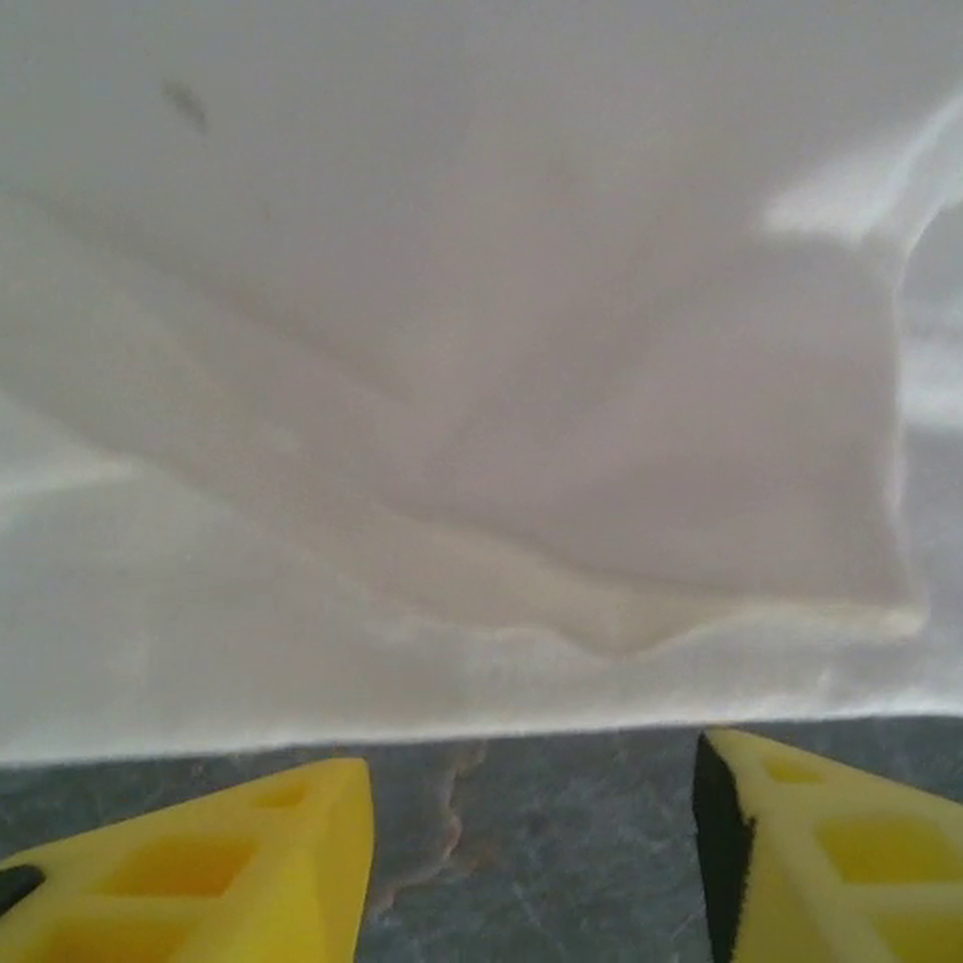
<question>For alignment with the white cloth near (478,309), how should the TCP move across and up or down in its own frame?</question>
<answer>Left: 0.3 inches, up: 1.7 inches</answer>
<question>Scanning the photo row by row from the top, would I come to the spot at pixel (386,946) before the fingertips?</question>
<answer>No</answer>
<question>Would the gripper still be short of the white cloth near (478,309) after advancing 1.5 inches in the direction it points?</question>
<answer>Yes</answer>
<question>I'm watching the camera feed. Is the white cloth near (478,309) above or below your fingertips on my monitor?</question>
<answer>Above</answer>
